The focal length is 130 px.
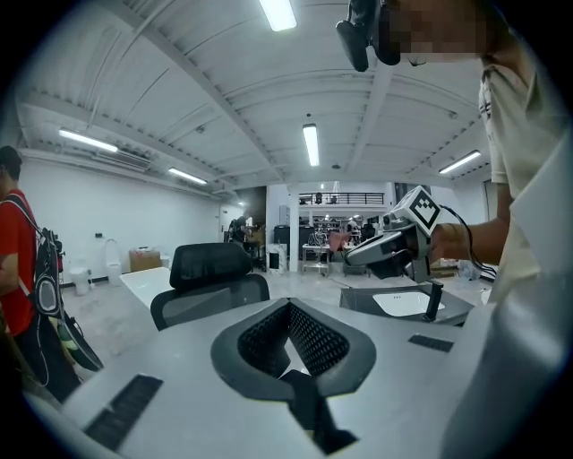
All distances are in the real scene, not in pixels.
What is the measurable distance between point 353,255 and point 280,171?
3760mm

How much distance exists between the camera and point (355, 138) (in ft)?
6.84

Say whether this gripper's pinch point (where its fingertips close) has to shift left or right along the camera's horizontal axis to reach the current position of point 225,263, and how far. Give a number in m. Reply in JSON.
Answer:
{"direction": "left", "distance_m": 0.294}

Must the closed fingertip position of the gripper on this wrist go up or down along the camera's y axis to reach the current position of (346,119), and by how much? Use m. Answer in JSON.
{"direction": "up", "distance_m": 1.825}

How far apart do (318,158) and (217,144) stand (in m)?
2.07

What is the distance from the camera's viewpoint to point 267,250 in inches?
144.69

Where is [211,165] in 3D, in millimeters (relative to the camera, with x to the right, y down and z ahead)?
(-1970, -1749, 3116)

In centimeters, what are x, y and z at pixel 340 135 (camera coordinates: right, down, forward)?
(100.3, -175.3, 207.9)

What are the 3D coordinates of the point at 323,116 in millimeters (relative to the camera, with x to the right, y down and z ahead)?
(584, -1775, 1689)

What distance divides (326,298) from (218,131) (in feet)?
11.83

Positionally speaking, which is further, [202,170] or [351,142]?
[202,170]

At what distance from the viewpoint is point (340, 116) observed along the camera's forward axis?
64.59 inches

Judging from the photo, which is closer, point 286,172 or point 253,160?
point 253,160

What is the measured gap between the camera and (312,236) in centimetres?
358.9

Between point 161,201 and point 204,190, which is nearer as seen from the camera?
point 161,201

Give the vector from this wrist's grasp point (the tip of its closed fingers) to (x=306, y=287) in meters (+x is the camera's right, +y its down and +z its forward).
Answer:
(0.441, 1.170, 2.684)

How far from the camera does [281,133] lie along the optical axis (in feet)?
6.93

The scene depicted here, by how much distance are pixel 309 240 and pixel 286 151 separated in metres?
2.31

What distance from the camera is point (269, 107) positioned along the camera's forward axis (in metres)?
1.53

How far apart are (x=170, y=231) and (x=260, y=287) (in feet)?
14.21

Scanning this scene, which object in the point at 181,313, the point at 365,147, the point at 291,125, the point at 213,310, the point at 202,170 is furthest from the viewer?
the point at 202,170

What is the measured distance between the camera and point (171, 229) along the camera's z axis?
3.41 meters

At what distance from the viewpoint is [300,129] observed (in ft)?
6.59

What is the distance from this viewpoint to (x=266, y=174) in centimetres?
378.8

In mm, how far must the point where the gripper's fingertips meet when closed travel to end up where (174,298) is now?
561

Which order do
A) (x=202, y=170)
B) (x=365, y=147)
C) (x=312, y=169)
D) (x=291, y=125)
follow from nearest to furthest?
(x=291, y=125) < (x=365, y=147) < (x=202, y=170) < (x=312, y=169)

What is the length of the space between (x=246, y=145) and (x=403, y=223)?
3.03 m
